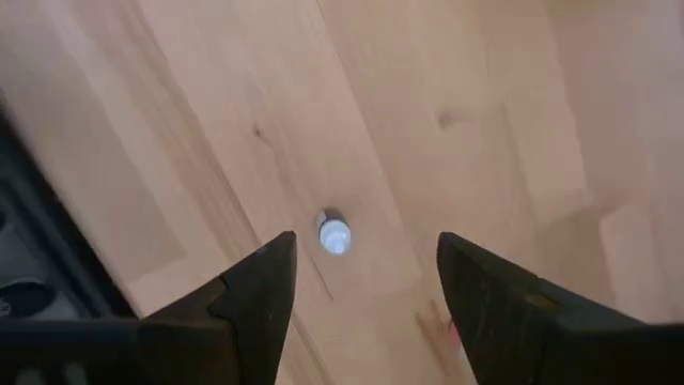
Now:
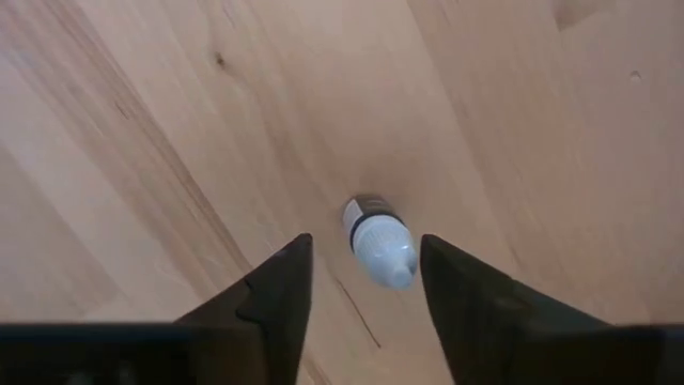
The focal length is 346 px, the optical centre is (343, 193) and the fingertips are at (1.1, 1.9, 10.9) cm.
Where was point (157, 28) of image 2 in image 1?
[227, 113]
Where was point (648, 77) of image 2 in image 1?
[489, 163]
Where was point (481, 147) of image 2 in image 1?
[396, 188]
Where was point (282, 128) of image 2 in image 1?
[287, 171]
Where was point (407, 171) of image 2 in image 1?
[354, 198]
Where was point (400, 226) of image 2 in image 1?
[344, 226]
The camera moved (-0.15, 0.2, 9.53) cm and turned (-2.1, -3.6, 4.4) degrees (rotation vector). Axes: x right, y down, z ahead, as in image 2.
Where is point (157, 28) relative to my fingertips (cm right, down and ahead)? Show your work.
Match in image 1: (227, 113)
Lens distortion: small
Corrected for the turn = (227, 113) rotated by (2.1, 3.6, -4.4) degrees = (244, 109)
Shift in x = 244 - 157 = 87 px
Pixels from centre = 244 - 343 = -99 px
Depth = (focal length * move right - pixels from centre * move ahead) / shift = (346 * (-0.15) - (-99) * 9.53) / 87 = (-51.9 - (-943.47)) / 87 = 891.57 / 87 = 10.2 cm
Right of the camera = (x - centre x) * depth / focal length = (157 - 343) * 10.2 / 346 = -5.5 cm
Down from the camera = (y - centre y) * depth / focal length = (28 - 193) * 10.2 / 346 = -4.9 cm
From the fingertips = (right, down, depth) - fingertips = (-5.5, -4.9, 10.2) - (1.1, 1.9, 10.9) = (-6.6, -6.8, -0.7) cm
Between the fingers? no
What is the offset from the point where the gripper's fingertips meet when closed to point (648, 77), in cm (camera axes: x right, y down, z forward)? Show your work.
Match in image 1: (489, 163)
Lens distortion: small
Corrected for the turn = (489, 163) rotated by (2.1, 3.6, -4.4) degrees = (513, 137)
Shift in x = 513 - 648 = -135 px
Pixels from centre = 513 - 343 = 170 px
Depth = (focal length * move right - pixels from centre * move ahead) / shift = (346 * (-0.15) - 170 * 9.53) / (-135) = (-51.9 - 1620.1) / (-135) = -1672 / (-135) = 12.4 cm
Right of the camera ~ 11.1 cm
Down from the camera ~ -4.2 cm
From the fingertips = (right, down, depth) - fingertips = (11.1, -4.2, 12.4) - (1.1, 1.9, 10.9) = (10.0, -6.1, 1.5) cm
Between the fingers? no
